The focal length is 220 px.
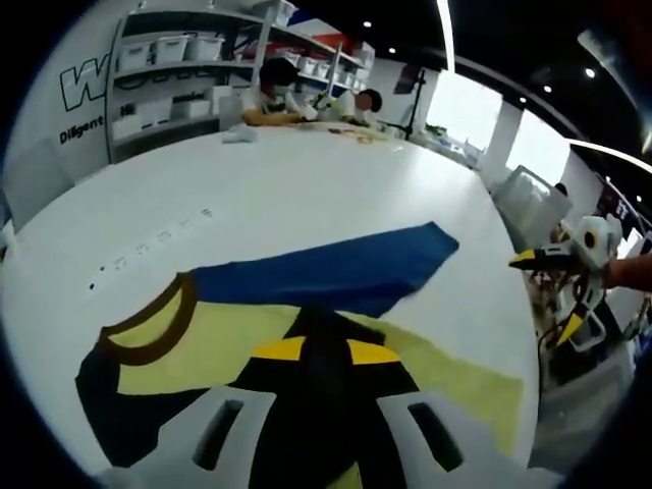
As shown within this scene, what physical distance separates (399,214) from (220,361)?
405 millimetres

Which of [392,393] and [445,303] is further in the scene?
[445,303]

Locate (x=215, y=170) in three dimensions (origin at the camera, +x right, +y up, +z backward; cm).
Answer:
(-27.6, 17.6, -44.9)

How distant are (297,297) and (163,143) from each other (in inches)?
95.56

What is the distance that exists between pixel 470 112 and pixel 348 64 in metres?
3.051

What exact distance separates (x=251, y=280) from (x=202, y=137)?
80.7 centimetres

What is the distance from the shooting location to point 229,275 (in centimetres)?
22.3

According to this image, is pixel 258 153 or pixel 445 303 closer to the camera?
pixel 445 303

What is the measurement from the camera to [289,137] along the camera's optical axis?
827 mm

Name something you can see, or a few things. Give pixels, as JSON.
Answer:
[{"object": "brown collar band", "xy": [147, 331]}, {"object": "dark sleeve", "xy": [131, 402]}]

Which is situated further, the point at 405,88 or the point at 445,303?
the point at 405,88

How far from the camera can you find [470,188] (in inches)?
32.20

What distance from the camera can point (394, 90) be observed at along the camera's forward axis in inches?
67.46

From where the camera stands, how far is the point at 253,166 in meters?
0.494

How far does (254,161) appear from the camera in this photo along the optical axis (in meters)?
0.527

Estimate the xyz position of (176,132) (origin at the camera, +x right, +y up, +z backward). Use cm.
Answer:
(-161.4, 116.8, -163.0)

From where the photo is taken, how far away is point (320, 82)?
277.0 centimetres

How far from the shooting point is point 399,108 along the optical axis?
14.041ft
